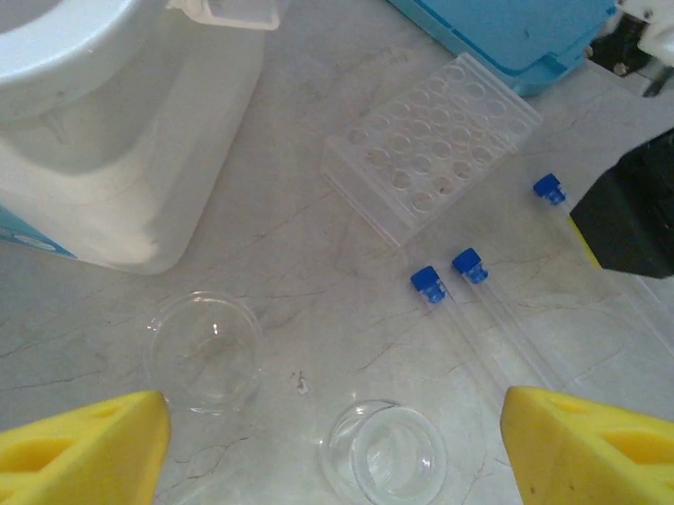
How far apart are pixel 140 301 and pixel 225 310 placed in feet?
0.16

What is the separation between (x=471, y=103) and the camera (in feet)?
0.91

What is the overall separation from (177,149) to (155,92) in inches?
1.74

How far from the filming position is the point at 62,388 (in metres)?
0.21

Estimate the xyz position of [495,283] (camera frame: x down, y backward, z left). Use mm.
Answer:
(19, -262, -104)

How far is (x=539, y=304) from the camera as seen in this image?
10.23 inches

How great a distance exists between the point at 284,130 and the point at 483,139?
0.438 feet

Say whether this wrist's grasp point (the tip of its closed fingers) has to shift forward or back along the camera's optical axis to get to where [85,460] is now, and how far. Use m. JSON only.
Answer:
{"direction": "back", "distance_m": 0.029}

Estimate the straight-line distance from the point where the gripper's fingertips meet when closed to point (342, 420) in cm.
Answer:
13.7

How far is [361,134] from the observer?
0.26m

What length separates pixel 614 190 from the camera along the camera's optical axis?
201 mm

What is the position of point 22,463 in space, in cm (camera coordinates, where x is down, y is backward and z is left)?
(3.6, -6.9, 5.2)

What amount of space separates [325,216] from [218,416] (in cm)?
13.2

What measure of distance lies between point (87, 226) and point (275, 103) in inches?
6.91

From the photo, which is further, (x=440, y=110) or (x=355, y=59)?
(x=355, y=59)

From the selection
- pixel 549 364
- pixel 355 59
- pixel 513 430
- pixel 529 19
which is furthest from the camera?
pixel 529 19

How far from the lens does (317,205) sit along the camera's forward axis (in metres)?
0.27

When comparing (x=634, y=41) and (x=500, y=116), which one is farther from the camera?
(x=500, y=116)

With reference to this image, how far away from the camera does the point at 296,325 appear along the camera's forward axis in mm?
236

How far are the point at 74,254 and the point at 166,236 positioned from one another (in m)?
0.06

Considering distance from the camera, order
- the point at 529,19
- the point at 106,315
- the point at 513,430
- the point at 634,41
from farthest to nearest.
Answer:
the point at 529,19 > the point at 106,315 > the point at 634,41 > the point at 513,430

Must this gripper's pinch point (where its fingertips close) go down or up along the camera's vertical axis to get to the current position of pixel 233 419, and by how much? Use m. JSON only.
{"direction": "down", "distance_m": 0.050}

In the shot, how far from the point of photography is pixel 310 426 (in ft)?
0.71

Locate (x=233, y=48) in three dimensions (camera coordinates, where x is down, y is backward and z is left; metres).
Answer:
(-0.100, -0.201, 0.048)

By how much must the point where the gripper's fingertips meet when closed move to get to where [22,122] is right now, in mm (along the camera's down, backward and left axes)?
(-66, -3, 73)

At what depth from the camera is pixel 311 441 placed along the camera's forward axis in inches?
8.37
